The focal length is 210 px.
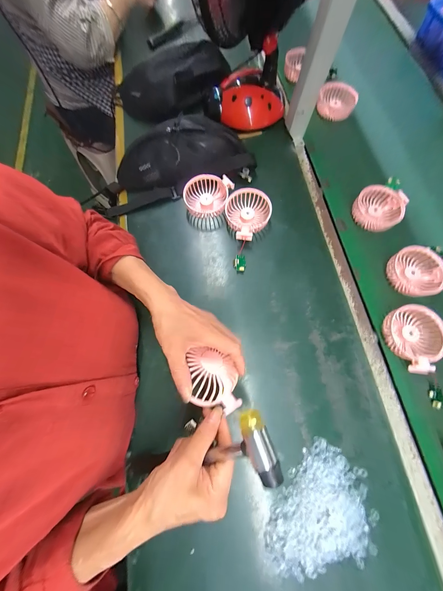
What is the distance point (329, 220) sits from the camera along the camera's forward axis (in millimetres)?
436

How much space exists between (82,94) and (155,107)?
365 millimetres

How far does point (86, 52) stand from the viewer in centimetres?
52.9

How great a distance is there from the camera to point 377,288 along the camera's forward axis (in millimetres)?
471

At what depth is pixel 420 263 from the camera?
0.401m

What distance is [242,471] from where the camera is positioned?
31.7 centimetres

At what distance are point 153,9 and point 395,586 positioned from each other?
4.363ft

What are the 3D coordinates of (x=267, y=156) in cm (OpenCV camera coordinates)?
(10.4, -31.8, 47.4)

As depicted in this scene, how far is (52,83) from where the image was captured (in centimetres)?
63.8

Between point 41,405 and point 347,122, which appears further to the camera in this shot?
point 347,122

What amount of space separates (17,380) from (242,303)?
31.1cm

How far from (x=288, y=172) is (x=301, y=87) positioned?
0.471 ft

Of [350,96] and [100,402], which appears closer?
[100,402]

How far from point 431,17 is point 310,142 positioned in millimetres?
447

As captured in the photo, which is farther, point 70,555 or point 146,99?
point 146,99

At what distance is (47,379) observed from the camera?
19.6 centimetres

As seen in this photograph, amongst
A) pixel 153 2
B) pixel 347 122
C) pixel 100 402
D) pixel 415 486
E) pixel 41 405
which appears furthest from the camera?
pixel 153 2

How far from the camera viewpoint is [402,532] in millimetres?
291

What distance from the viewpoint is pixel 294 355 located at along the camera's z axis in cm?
35.7

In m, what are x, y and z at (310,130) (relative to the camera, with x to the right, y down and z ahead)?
(0.229, -0.427, 0.539)

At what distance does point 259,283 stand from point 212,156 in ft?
0.921

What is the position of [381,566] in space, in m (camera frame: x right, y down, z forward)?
(0.212, 0.360, 0.281)

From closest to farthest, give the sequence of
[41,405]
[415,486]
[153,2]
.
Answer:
[41,405], [415,486], [153,2]
